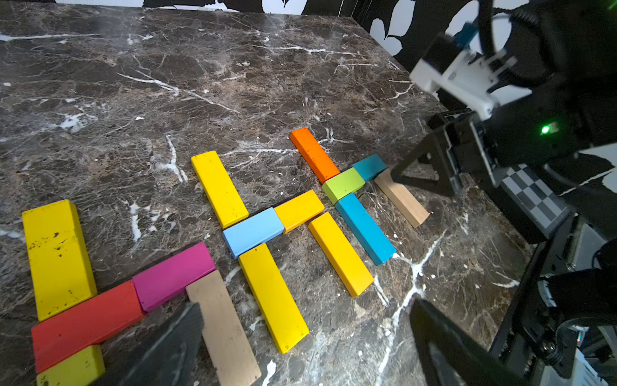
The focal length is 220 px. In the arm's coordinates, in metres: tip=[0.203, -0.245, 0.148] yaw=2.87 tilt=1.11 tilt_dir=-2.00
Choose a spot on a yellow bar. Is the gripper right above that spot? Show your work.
Yellow bar: pixel (272, 296)
Where the gripper would land: (259, 331)
Error right in the image ≈ 0.006 m
Error up in the image ≈ 0.026 m
Image right, in the arm's axes = (cos(yaw), sin(yaw)) = (cos(2.87), sin(2.87)) = (-0.963, 0.268)
Image up, in the arm's axes = (-sin(yaw), cos(yaw)) = (-0.268, -0.963)
Move = error right × image right + error up × image up = 0.006 × (-0.963, 0.268) + 0.026 × (-0.268, -0.963) = (-0.013, -0.023) m
New position = tip + move = (0.203, -0.245) + (-0.013, -0.023) = (0.190, -0.268) m
Length of the move = √((-0.013)² + (-0.023)²) = 0.026 m
Lined up (within 0.02 m)? 0.026 ≥ 0.02, so no
